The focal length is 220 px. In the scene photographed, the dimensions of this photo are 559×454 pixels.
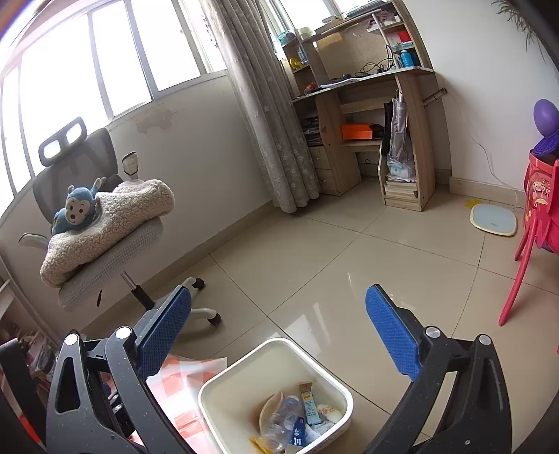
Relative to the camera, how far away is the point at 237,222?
1.49 meters

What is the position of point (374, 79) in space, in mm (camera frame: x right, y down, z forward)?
(453, -717, 778)

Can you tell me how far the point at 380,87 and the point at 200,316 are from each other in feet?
5.12

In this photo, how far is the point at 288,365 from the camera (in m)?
0.40

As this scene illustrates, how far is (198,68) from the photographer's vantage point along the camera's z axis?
109.1 centimetres

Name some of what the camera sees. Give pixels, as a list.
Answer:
- red stool (535, 231)
- bottle (280, 419)

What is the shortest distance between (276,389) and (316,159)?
4.327ft

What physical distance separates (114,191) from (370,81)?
1.24 m

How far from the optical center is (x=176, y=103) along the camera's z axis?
107.8 centimetres

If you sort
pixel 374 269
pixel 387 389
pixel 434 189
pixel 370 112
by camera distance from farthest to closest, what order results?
pixel 370 112 → pixel 434 189 → pixel 374 269 → pixel 387 389

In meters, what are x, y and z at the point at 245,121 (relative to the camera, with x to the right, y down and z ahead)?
(-0.208, -0.652, 1.194)

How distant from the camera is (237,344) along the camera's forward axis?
2.305ft

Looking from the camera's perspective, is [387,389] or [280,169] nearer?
[387,389]

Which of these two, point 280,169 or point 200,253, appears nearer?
point 280,169

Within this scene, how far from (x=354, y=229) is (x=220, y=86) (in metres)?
1.26

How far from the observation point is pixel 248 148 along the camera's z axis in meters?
1.43

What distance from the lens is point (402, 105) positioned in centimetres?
69.9

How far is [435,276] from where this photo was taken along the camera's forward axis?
2.040 ft
